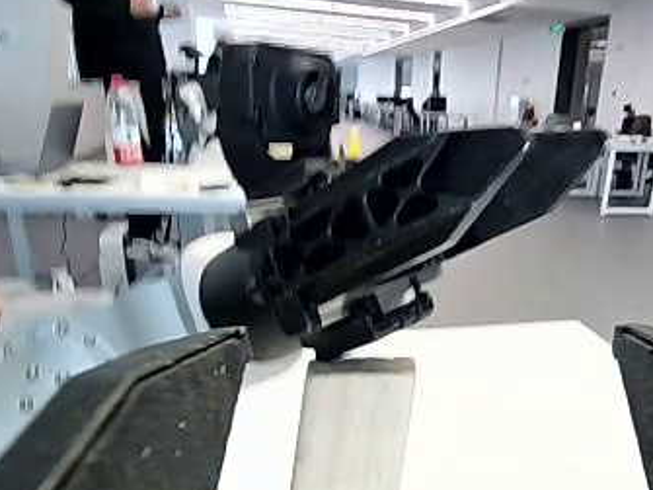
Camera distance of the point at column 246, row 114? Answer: About 199 mm from the camera.
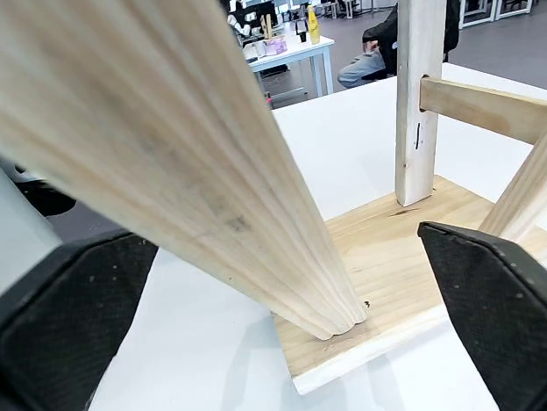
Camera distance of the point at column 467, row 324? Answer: About 71 mm from the camera.
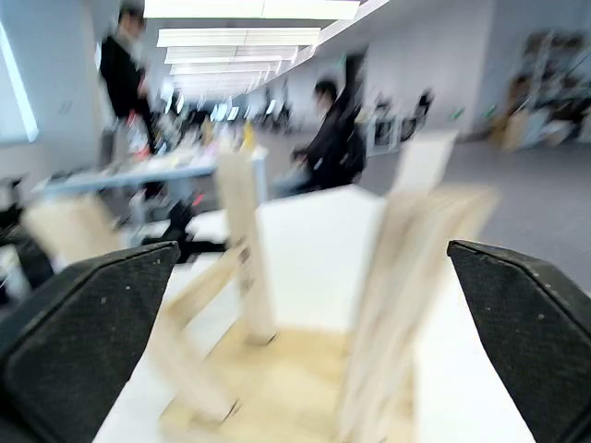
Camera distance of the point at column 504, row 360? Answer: About 72 mm from the camera.
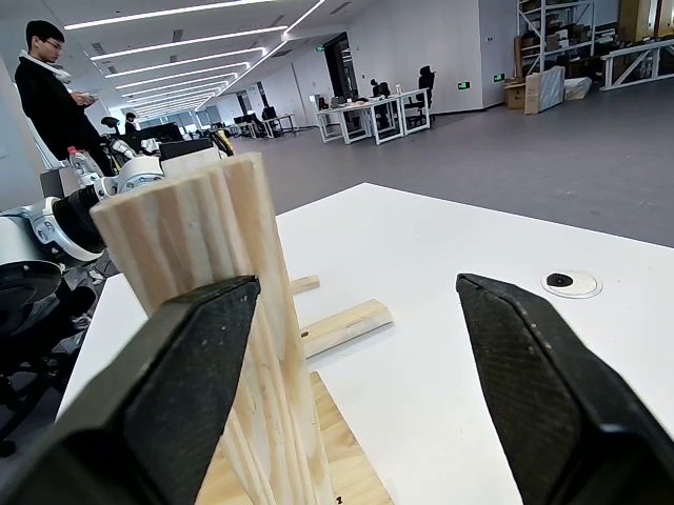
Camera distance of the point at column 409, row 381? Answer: About 306 mm from the camera.
